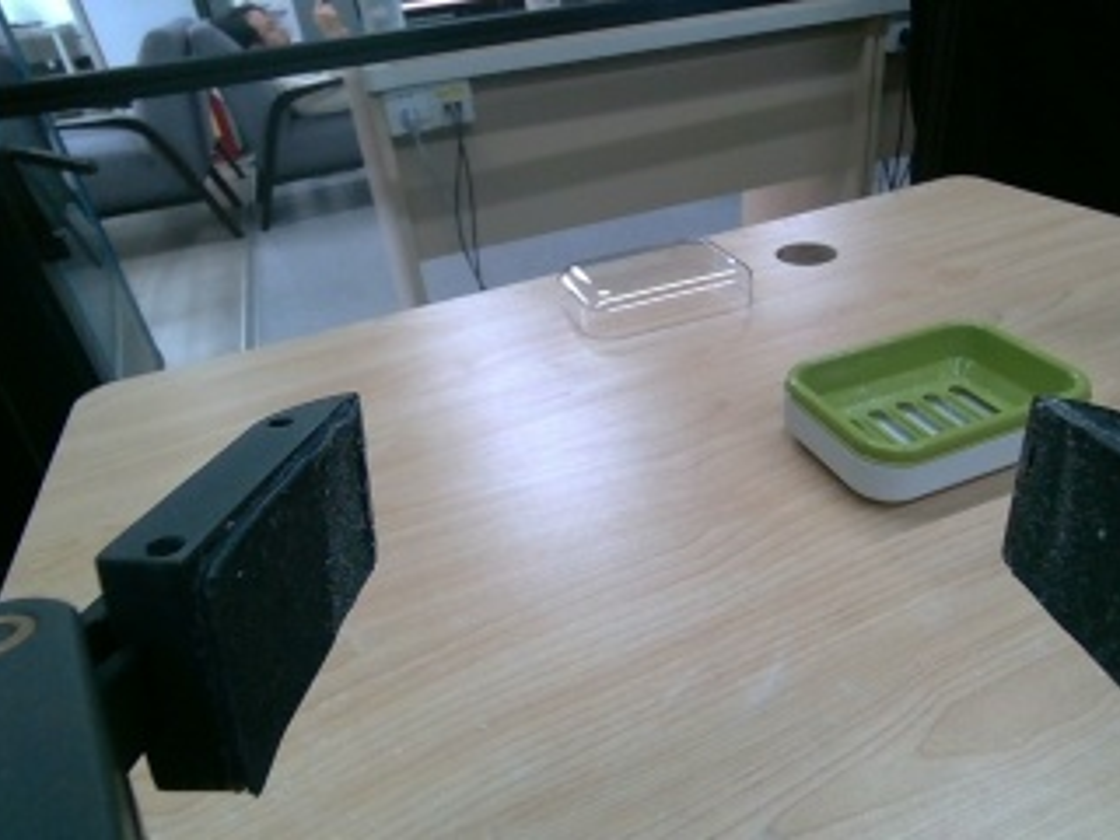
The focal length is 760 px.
To fit around the green soap dish, the fingers should spread 13.6 centimeters.
